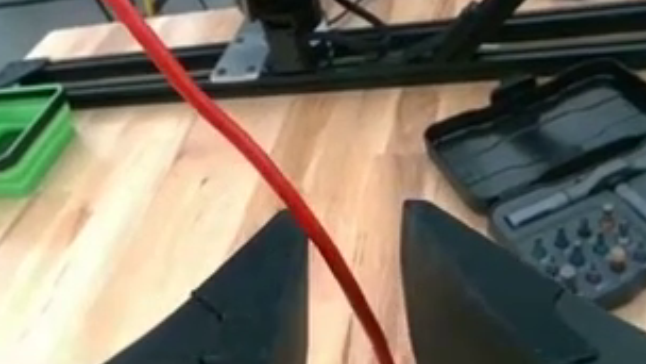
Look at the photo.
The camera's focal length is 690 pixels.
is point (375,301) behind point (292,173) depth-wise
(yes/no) no
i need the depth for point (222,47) roughly 70.6 cm
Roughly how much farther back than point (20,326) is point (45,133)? roughly 13.6 cm
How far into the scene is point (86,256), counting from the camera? roughly 53.6 cm
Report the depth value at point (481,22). roughly 54.8 cm
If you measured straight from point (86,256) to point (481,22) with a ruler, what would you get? roughly 36.3 cm
